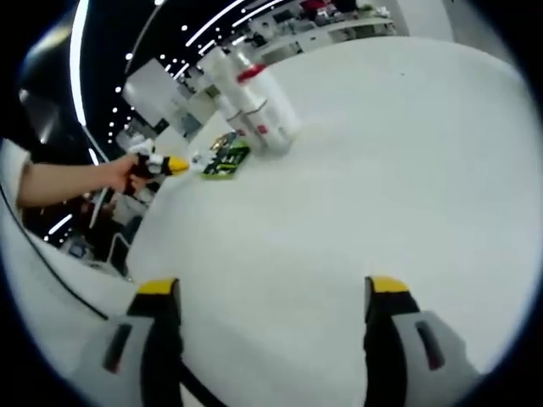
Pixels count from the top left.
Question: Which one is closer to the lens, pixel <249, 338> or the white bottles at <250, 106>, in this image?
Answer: pixel <249, 338>

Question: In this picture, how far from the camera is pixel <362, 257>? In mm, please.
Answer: approx. 130 mm

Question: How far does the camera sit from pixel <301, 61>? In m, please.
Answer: approx. 0.565 m

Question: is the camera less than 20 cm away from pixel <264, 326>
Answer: yes

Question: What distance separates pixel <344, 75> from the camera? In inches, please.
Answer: approx. 12.7 in

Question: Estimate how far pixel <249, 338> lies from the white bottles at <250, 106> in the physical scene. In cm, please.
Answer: approx. 26.3 cm

